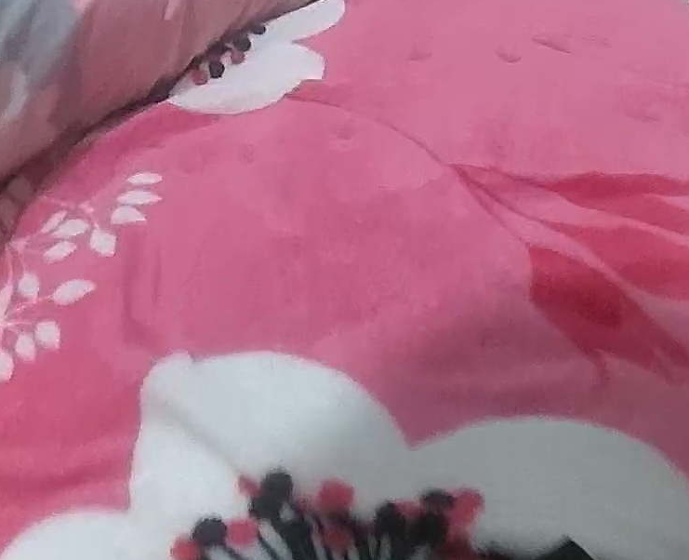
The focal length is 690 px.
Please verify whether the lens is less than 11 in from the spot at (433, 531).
Yes.

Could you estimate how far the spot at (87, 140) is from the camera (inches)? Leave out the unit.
14.1

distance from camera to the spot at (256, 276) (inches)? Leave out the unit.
10.7

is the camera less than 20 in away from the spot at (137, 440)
Yes.

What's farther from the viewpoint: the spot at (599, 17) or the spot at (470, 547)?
spot at (599, 17)

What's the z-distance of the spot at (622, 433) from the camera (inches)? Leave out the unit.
7.8

